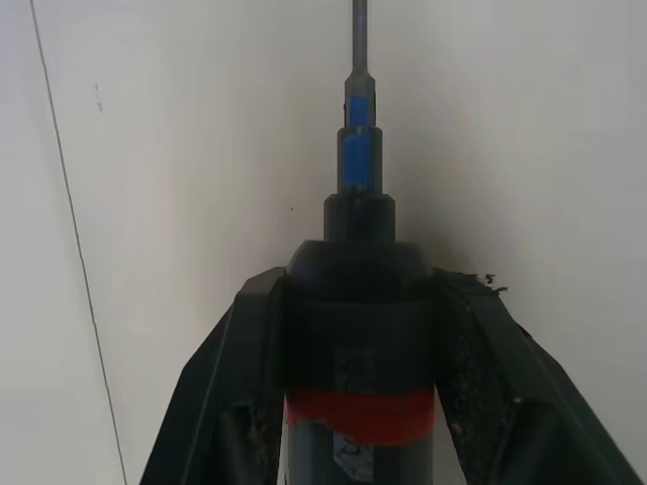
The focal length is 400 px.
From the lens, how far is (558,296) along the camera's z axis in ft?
0.29

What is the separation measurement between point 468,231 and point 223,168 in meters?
0.08

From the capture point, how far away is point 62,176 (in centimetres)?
16.1

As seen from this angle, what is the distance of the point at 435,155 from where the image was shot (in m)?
0.10

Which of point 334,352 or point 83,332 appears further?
point 83,332

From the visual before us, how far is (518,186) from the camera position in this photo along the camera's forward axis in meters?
0.10

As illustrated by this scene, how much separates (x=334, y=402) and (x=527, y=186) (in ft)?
0.22

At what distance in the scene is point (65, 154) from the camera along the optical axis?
0.16 metres

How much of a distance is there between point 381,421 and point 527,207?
0.194 ft

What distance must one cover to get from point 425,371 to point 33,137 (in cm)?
18.1

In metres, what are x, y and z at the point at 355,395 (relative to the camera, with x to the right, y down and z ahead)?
(0.006, 0.029, 0.077)

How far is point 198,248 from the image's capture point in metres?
0.13

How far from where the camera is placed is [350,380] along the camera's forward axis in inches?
3.05

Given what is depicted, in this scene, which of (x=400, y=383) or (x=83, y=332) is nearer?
(x=400, y=383)

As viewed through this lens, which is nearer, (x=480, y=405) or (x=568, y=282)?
(x=480, y=405)

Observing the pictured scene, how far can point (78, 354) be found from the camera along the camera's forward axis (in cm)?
16.2

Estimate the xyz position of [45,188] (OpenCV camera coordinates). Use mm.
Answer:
(-116, -23, 165)
